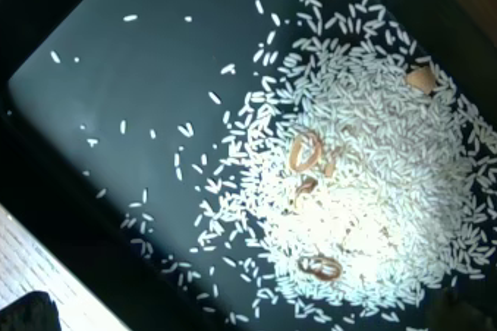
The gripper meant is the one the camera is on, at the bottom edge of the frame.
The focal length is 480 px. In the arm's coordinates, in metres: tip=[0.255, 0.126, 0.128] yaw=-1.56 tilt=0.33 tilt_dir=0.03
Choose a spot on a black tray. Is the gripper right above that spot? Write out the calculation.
Black tray: pixel (9, 104)
Going straight down, the gripper lands at: (240, 182)
Offset right in the picture ~ -0.112 m
Offset up in the picture ~ 0.036 m
Picture right, in the arm's axes = (cos(yaw), sin(yaw)) = (cos(-1.56), sin(-1.56)) = (0.011, -1.000)
Picture up, in the arm's axes = (-sin(yaw), cos(yaw)) = (1.000, 0.011)
Move = offset right * picture right + offset up * picture up = -0.112 * (0.011, -1.000) + 0.036 * (1.000, 0.011) = (0.035, 0.112) m
New position = tip + move = (0.255, 0.126) + (0.035, 0.112) = (0.290, 0.238) m
Distance to move = sqrt(0.035**2 + 0.112**2) = 0.117 m
Lined up (within 0.02 m)? 0.117 >= 0.02, so no
